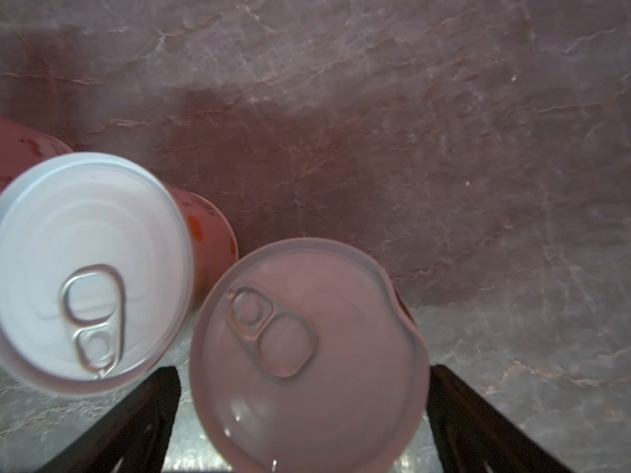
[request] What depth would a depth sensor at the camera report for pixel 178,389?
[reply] 98 mm from the camera.
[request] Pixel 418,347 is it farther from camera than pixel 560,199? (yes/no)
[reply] no
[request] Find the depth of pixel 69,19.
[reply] Pixel 69,19 sits about 147 mm away.
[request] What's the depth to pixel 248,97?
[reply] Maybe 150 mm.
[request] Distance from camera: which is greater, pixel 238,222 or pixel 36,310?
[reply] Pixel 238,222 is the more distant one.
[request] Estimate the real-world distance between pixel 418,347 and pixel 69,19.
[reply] About 247 mm apart.
